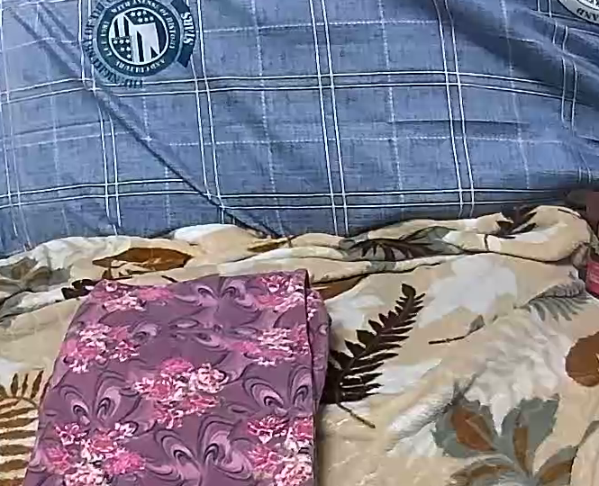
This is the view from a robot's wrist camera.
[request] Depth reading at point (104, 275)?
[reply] 62.1 centimetres
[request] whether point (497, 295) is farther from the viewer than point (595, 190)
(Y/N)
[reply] N
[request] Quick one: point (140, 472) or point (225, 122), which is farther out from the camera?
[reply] point (225, 122)
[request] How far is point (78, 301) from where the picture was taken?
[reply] 57.8 centimetres
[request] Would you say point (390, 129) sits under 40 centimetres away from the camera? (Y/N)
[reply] N
